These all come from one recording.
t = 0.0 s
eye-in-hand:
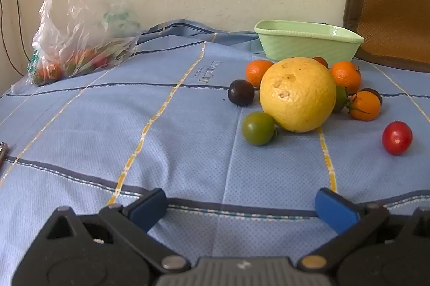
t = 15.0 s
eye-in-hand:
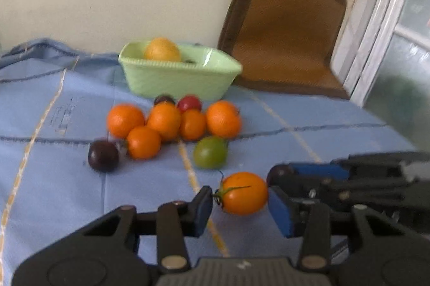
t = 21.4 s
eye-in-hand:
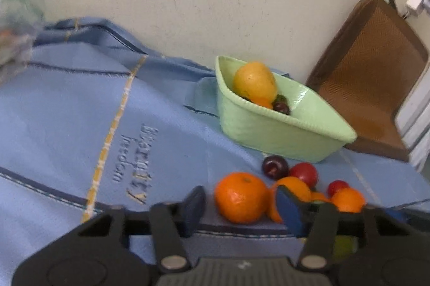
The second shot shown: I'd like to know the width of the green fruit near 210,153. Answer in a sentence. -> I'd estimate 31 millimeters.
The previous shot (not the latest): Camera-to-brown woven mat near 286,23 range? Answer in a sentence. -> It's 515 millimeters away.
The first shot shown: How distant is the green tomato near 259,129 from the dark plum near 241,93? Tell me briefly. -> Around 65 millimeters.
